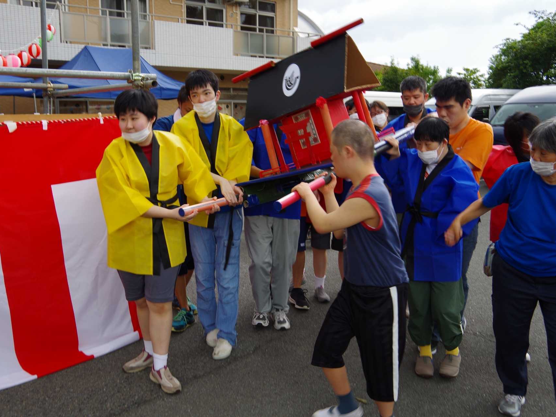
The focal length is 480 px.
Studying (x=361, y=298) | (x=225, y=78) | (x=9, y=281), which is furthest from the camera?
(x=225, y=78)

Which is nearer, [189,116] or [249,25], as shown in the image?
[189,116]

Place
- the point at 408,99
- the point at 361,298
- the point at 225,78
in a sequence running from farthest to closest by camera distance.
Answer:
1. the point at 225,78
2. the point at 408,99
3. the point at 361,298

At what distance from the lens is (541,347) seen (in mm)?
3647

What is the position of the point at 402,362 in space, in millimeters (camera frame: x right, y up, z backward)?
(882, -1089, -3405)

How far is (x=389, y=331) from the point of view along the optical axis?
2.44 m

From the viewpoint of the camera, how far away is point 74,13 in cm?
1544

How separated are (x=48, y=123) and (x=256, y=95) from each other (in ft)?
4.66

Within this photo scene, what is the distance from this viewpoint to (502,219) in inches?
135

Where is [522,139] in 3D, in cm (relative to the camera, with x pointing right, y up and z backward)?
(171, 48, -338)

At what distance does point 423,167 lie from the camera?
3.11 meters

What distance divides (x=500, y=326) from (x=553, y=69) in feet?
76.7

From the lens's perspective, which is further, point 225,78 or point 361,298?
point 225,78

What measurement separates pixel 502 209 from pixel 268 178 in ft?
5.55

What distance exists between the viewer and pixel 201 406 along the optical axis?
2.86 meters

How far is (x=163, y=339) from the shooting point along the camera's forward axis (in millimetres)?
3028

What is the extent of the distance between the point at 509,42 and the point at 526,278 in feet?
80.7

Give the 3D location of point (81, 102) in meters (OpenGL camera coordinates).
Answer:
(-6.30, 3.40, -15.15)

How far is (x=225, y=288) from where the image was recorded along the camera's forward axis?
11.4ft

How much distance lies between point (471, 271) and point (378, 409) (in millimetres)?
3220

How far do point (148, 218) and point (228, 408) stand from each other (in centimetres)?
124

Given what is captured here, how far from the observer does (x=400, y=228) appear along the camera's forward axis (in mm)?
3371

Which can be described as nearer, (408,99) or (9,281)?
(9,281)
